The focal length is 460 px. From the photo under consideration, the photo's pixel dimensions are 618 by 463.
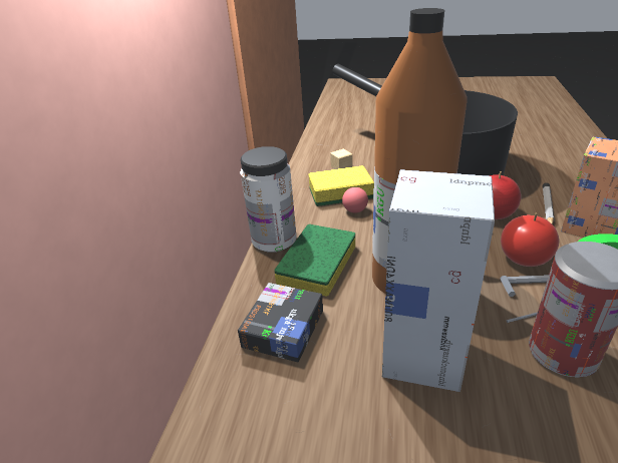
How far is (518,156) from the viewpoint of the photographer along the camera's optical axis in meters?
0.845

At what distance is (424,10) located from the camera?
417 millimetres

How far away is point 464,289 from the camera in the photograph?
37.5cm

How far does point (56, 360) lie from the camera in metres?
0.674

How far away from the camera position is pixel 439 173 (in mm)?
395

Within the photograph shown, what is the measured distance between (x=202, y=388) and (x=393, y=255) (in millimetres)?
245

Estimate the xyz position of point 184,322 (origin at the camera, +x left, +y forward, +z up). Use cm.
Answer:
(29.6, 109.1, -21.6)

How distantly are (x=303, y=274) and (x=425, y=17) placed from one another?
1.020 ft

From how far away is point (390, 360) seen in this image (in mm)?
448

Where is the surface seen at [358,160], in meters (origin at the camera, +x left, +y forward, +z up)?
(-0.094, 0.872, 0.133)

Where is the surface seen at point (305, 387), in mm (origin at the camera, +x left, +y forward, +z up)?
(3, 462, -157)

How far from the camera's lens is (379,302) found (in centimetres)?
55.5

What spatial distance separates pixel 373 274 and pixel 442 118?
223 millimetres

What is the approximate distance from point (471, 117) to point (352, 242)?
14.86 inches

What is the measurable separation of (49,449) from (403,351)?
22.11 inches

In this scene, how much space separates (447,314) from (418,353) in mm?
59

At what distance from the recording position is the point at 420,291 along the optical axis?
1.275 ft

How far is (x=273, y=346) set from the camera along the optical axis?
48.6 centimetres
